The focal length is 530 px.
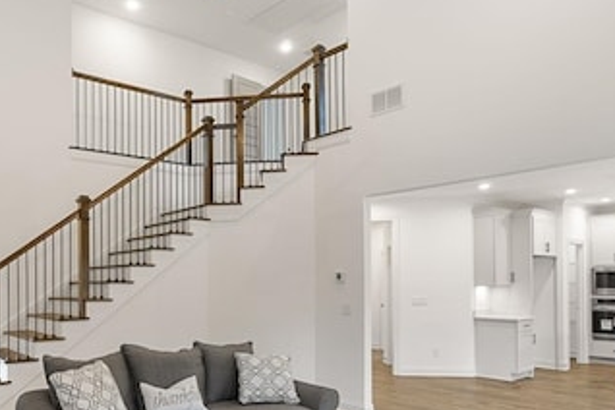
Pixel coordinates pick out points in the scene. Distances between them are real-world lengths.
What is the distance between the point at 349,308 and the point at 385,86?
2.42m

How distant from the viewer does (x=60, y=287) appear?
6065 millimetres

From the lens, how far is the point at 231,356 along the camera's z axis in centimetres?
418

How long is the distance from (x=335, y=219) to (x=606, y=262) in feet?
19.9

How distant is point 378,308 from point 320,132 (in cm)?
481

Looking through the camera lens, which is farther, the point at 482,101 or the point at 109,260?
the point at 109,260

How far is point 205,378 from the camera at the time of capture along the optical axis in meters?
4.05

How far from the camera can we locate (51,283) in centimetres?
598

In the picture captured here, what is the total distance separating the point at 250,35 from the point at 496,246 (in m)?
5.41

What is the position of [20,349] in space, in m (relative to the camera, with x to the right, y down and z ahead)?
(-2.93, 1.45, 4.88)

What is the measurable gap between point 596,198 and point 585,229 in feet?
3.28

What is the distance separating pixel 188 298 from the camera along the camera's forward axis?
594 cm

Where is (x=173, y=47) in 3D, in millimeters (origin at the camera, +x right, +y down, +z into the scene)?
(-2390, -2684, 9353)

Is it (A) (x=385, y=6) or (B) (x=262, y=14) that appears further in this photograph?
(B) (x=262, y=14)

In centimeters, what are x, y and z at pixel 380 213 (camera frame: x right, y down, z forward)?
(109, 19, 889)

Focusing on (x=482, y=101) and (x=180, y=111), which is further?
(x=180, y=111)

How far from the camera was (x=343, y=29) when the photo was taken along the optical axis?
388 inches

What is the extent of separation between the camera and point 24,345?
191 inches

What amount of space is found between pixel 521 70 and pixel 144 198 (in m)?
4.78

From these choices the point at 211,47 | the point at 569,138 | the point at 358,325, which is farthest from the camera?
the point at 211,47

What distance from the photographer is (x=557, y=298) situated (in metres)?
9.24

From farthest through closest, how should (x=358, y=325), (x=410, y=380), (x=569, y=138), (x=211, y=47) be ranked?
1. (x=211, y=47)
2. (x=410, y=380)
3. (x=358, y=325)
4. (x=569, y=138)

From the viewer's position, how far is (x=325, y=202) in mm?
6436
